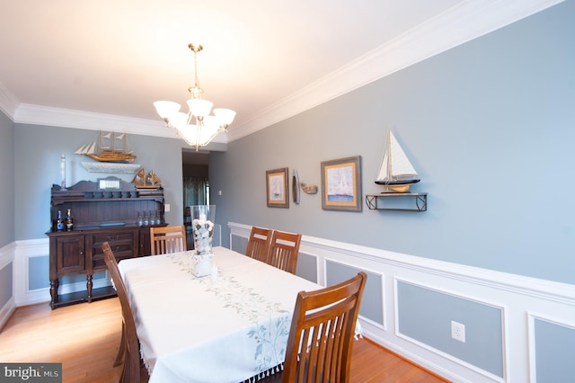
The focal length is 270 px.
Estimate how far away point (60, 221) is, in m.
3.357
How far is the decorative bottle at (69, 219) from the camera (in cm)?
341.9
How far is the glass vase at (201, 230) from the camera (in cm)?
186.7
